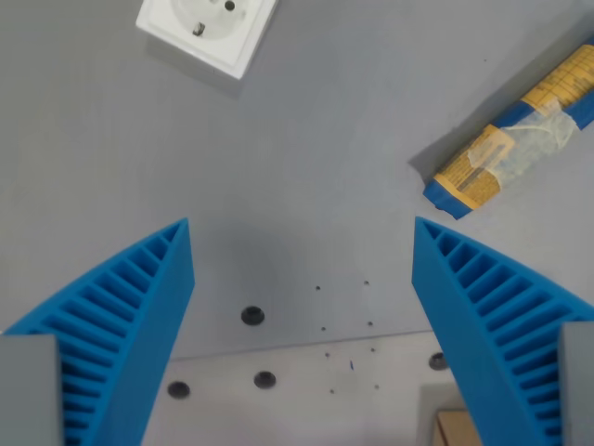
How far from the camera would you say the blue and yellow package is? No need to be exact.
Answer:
339 millimeters.
